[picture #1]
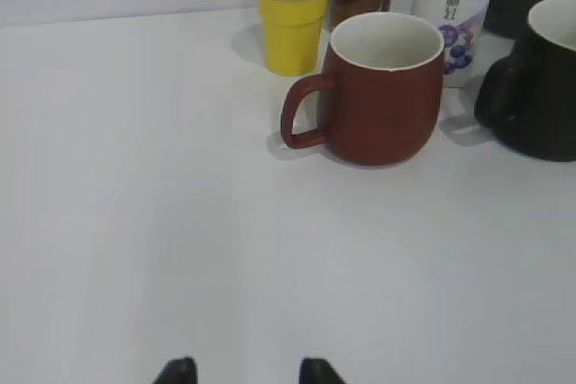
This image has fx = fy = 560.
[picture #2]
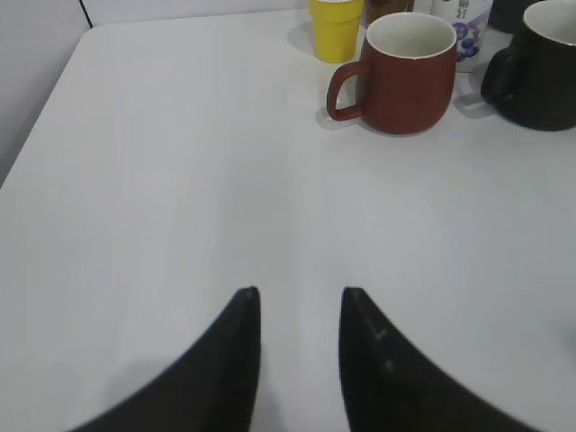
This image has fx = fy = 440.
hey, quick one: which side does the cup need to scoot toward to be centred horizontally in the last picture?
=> left
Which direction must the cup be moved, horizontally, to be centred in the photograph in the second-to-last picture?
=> left
